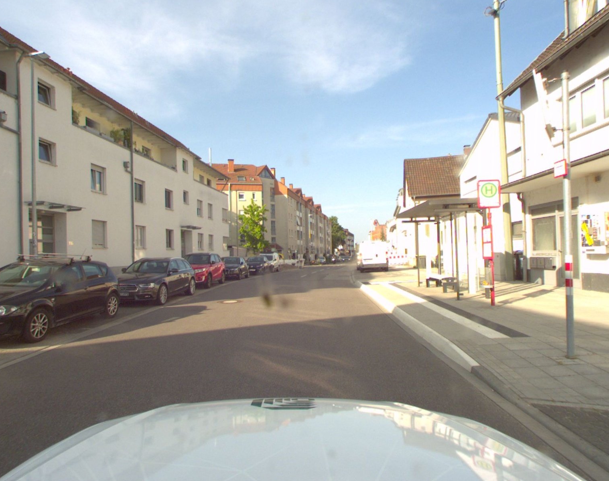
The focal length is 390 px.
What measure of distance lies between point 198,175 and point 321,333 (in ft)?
100

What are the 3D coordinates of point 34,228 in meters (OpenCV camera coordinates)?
(-11.35, -0.48, 15.50)

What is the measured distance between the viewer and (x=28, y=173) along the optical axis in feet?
47.9

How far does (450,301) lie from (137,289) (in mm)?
8670

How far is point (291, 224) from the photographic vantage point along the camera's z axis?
6893 cm

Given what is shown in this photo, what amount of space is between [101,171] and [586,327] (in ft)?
66.9

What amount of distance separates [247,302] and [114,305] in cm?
390

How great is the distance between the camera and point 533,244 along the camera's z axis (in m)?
13.2

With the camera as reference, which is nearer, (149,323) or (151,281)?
(149,323)

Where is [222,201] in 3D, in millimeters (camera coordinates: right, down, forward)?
(-8201, -3773, 37554)

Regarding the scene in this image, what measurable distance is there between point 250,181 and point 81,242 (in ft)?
149

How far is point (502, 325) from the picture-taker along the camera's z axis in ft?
22.4

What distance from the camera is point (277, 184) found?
66832 mm

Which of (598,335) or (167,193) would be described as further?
(167,193)

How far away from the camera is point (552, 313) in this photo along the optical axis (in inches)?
303

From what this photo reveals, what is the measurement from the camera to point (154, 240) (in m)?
24.2

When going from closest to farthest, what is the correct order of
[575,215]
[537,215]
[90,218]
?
[575,215] < [537,215] < [90,218]

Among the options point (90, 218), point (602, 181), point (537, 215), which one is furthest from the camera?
point (90, 218)

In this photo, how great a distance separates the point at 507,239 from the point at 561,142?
3.63 m

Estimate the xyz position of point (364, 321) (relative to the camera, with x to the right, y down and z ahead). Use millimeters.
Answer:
(1274, 1751, 8515)

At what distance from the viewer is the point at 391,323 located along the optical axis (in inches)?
325

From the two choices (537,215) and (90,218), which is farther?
(90,218)

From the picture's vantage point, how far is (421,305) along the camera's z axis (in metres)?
9.56
